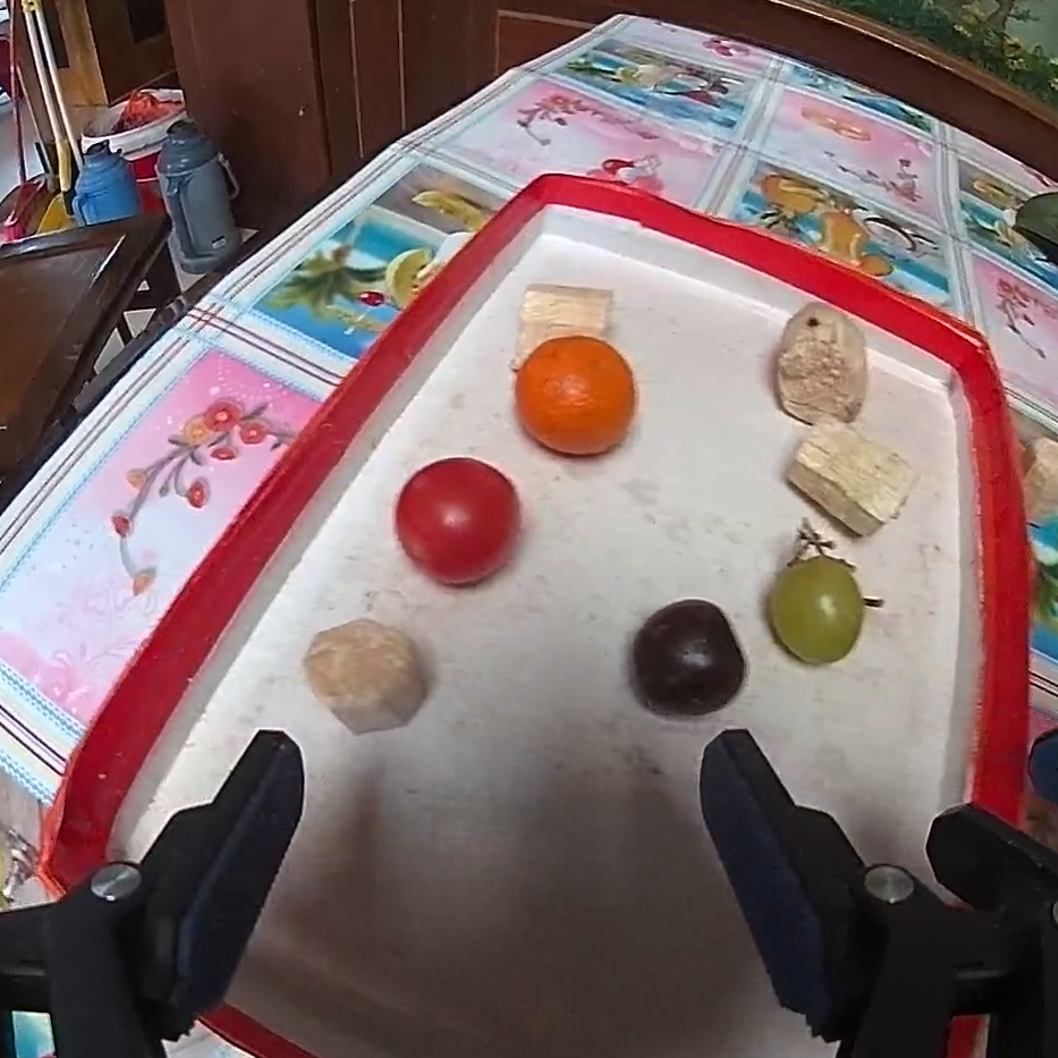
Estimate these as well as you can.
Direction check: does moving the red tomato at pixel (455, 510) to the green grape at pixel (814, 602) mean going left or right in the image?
right

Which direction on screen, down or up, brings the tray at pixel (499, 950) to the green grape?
up

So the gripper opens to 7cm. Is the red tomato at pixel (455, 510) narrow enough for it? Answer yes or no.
yes

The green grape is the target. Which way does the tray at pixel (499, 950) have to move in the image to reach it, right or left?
right

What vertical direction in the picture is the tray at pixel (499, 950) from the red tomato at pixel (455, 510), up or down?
down

